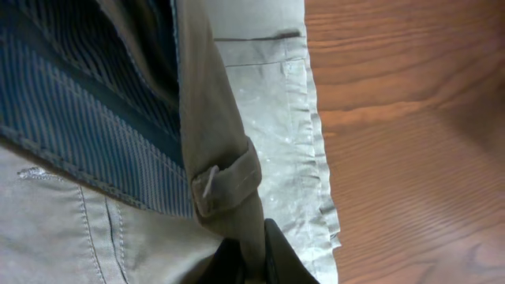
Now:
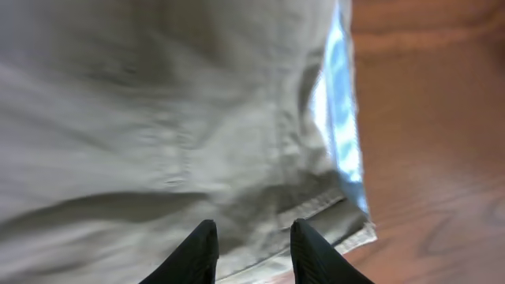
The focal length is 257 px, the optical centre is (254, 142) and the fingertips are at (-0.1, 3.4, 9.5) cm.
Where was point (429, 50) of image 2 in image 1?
[390, 119]
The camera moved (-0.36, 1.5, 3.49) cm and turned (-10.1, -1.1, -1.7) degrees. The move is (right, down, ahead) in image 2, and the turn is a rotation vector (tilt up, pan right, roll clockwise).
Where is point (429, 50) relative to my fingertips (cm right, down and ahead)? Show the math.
Same point in image 1: (390, 119)
Lens distortion: small
Corrected for the turn = (390, 119) rotated by (10.1, 1.1, 1.7) degrees = (402, 76)
Parallax in x = 402 − 429 = -27 px
Pixels from centre = 402 − 254 = 148 px
Depth = (focal length × move right − pixels from centre × move ahead) ÷ parallax = (257 × (-0.36) − 148 × 3.49) ÷ (-27) = (-92.52 − 516.52) ÷ (-27) = -609.04 ÷ (-27) = 22.6 cm
Right of the camera ≈ 15.6 cm
Down from the camera ≈ -8.3 cm
Offset = (right, down, depth) − fingertips = (15.6, -8.3, 22.6) − (-0.1, 3.4, 9.5) = (15.7, -11.7, 13.1) cm
Between the fingers? no
